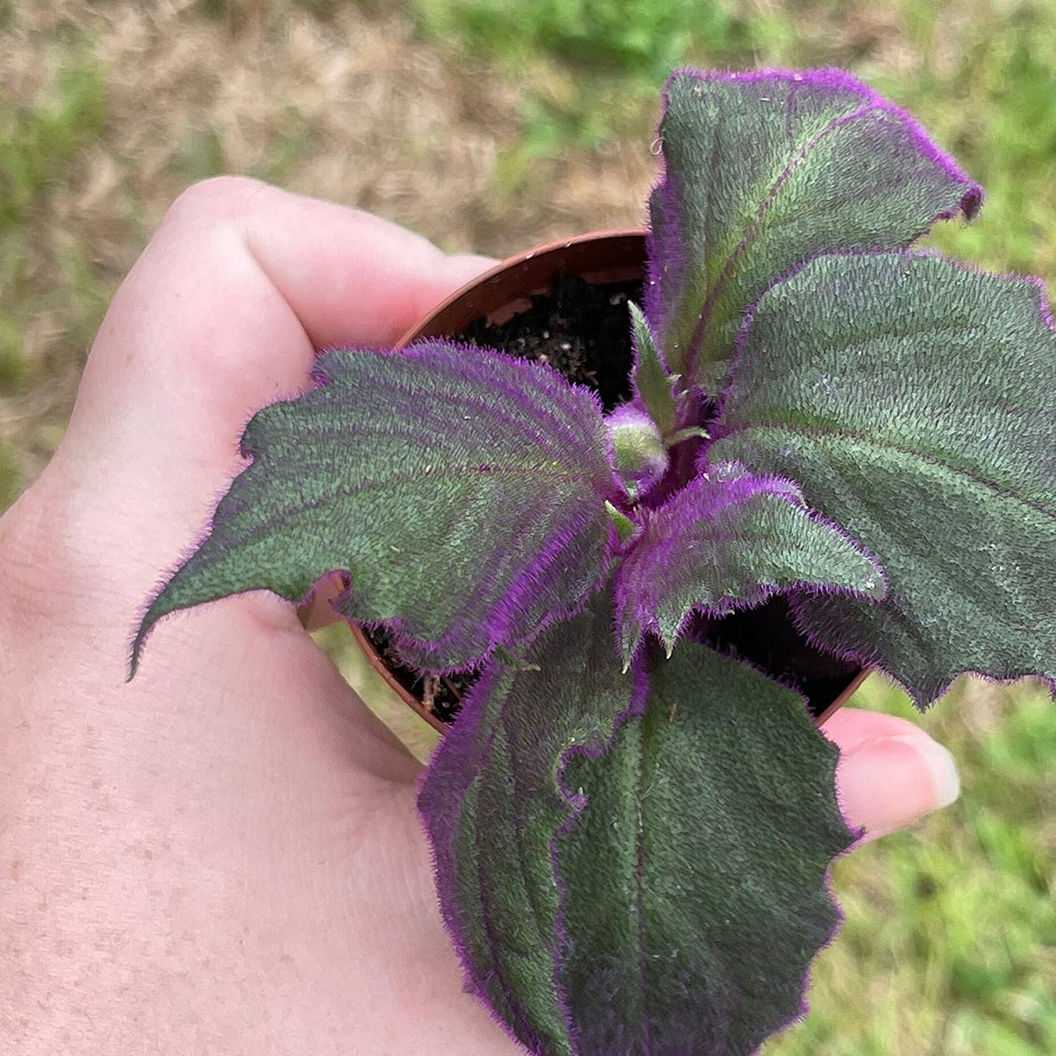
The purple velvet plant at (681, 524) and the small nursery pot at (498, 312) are 7 cm apart.
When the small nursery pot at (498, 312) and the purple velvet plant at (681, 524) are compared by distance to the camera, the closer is the purple velvet plant.
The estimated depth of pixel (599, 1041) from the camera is 23 cm.
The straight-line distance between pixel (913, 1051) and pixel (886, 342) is 19 cm.
